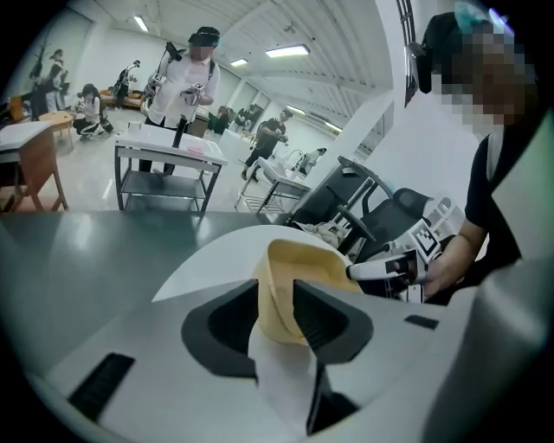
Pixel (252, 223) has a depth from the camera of 130.0 cm.
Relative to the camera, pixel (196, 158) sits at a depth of 70.8 cm.
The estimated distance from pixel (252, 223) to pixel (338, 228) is 81.8 cm.
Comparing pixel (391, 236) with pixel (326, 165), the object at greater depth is pixel (326, 165).
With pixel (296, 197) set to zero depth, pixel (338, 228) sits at -95.9 cm.
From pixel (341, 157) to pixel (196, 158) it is 122.5 cm.
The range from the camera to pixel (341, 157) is 112.5 cm.
